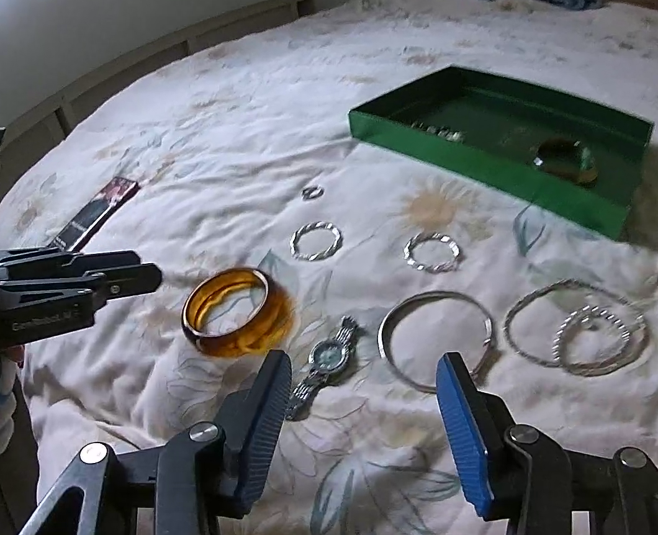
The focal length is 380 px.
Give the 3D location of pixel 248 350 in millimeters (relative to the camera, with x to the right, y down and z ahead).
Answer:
(-52, 53, 239)

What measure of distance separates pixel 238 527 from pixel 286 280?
17.1 centimetres

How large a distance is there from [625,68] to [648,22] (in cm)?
71.7

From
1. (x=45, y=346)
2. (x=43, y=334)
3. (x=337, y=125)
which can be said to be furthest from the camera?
(x=337, y=125)

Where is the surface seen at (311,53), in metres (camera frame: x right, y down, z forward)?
(-0.048, -0.492, 0.784)

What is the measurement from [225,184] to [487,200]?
262 millimetres

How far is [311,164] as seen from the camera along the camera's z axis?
383mm

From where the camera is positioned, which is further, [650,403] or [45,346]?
[45,346]

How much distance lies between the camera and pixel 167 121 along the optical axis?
0.588 meters

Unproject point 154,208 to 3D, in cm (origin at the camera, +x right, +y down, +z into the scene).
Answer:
(-19.6, -6.4, 39.4)

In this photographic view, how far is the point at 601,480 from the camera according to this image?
0.186 ft

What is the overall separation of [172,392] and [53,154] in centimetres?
71.0

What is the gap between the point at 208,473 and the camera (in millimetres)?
70

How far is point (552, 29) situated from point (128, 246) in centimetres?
118.5

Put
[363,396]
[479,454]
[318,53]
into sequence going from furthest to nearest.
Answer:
[318,53]
[363,396]
[479,454]

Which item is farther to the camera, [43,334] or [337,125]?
[337,125]

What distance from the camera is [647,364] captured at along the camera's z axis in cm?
16.3

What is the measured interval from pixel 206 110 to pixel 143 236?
32.1 centimetres

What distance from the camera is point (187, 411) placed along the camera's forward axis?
220mm

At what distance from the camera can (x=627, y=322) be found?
0.612 feet

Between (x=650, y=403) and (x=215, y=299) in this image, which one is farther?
(x=215, y=299)

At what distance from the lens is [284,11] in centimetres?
176.2

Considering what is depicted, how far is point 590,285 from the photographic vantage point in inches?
8.41
